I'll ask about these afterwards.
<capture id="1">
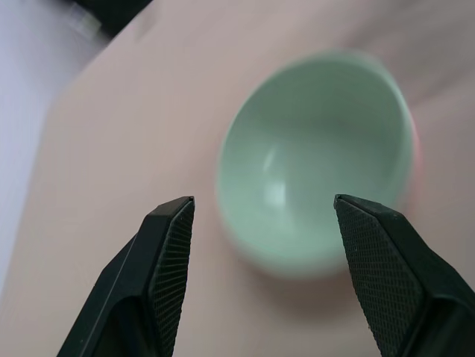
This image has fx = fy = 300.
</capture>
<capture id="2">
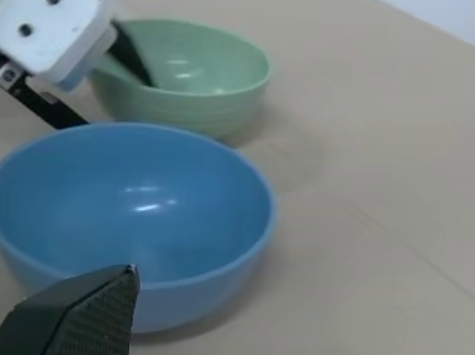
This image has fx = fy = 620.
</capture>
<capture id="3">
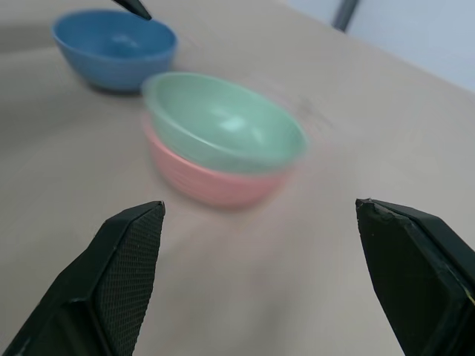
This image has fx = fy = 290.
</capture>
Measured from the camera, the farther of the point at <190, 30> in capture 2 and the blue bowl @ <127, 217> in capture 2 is the point at <190, 30> in capture 2.
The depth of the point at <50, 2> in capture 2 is 32.5 centimetres.
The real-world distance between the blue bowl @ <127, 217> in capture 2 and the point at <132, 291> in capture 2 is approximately 24.2 centimetres.
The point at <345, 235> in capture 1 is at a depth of 9.7 centimetres.
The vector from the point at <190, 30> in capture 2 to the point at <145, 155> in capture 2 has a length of 18.1 centimetres.
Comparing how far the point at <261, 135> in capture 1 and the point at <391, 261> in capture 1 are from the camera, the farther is the point at <261, 135> in capture 1.
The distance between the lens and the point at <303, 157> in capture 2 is 45.3 centimetres.
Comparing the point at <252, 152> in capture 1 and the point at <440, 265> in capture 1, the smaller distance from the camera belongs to the point at <440, 265> in capture 1.
